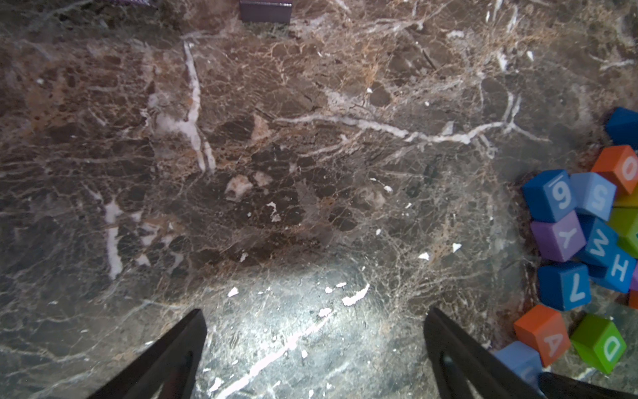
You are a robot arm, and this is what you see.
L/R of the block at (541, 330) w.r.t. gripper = right
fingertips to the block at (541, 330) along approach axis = 4.3 centimeters
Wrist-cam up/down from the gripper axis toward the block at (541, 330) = down
